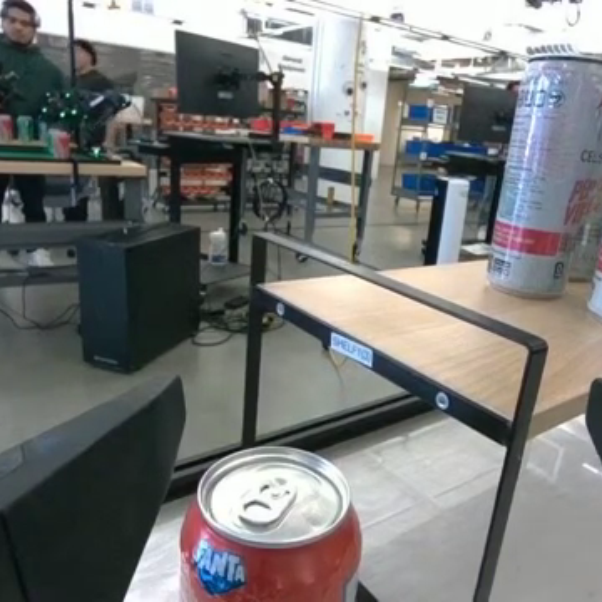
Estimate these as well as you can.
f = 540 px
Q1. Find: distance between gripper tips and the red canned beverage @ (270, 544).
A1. 8.7 cm

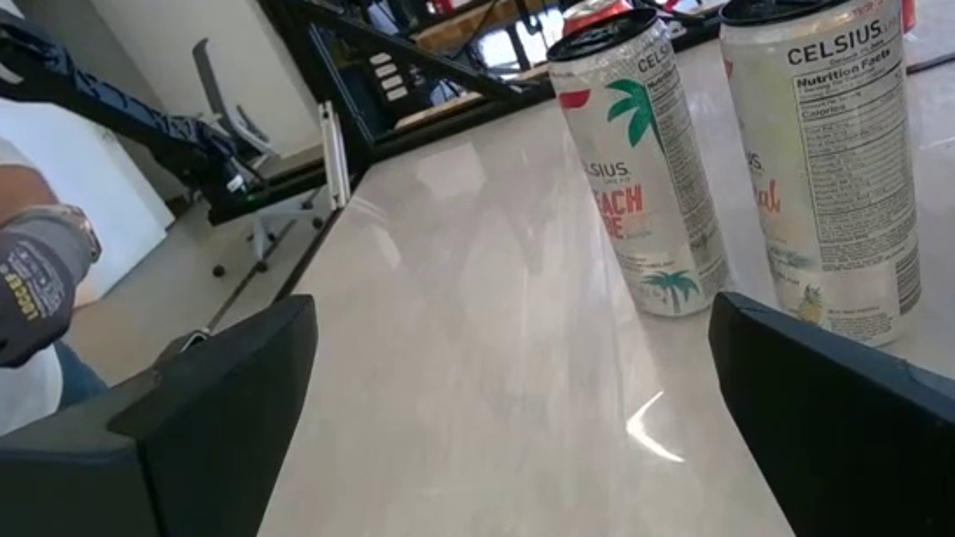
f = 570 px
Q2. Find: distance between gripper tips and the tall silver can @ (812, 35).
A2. 16.1 cm

